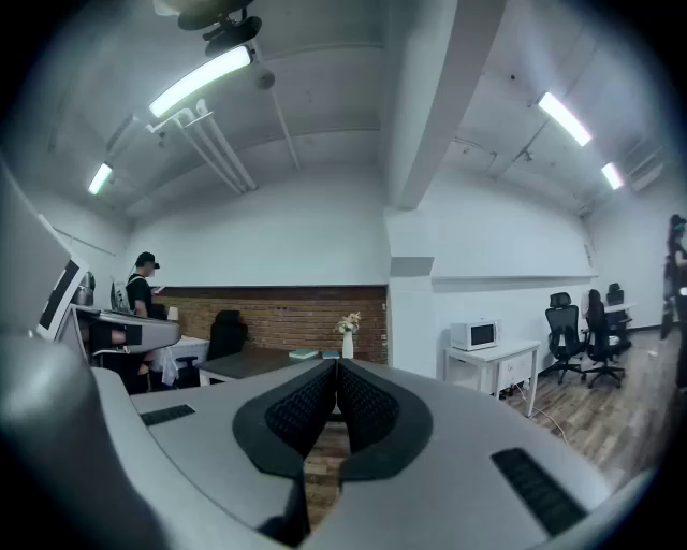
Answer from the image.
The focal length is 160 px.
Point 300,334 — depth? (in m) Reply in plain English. Point 300,334 lies at roughly 1.58m from the camera.
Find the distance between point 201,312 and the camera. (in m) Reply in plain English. Seen from the camera, point 201,312 lies at a depth of 1.68m.
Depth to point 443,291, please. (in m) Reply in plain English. Point 443,291 lies at roughly 1.57m from the camera.
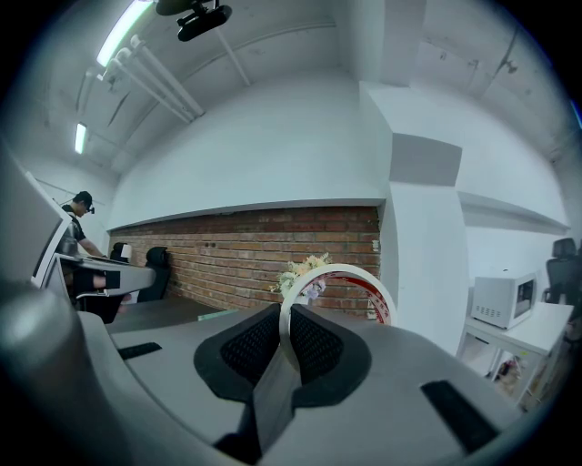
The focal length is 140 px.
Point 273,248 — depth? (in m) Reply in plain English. Point 273,248 lies at roughly 0.79m from the camera.
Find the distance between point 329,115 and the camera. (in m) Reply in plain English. Seen from the camera, point 329,115 lies at a depth of 0.71m.
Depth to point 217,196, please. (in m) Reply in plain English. Point 217,196 lies at roughly 0.80m from the camera.
